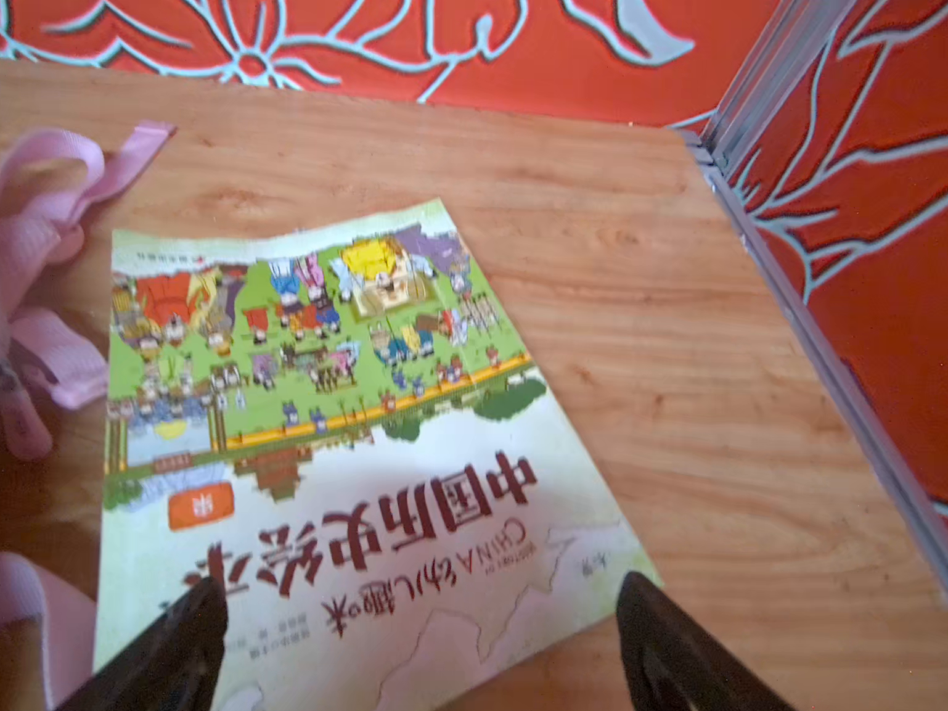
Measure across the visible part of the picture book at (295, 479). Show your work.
Physical span: about 20.0 cm
Opposite edges: (104, 498), (586, 451)
Span in the image = sqrt((586 - 104)^2 + (498 - 451)^2) = 484 px
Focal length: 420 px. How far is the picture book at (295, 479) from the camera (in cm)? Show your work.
Distance = focal length * physical span / span in the image = 420 * 20.0 / 484 = 17.4 cm
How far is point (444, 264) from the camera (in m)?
0.249
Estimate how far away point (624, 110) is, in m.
0.409
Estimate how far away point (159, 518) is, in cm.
15.6
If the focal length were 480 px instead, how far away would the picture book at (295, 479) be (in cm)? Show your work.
Distance = focal length * physical span / span in the image = 480 * 20.0 / 484 = 19.8 cm
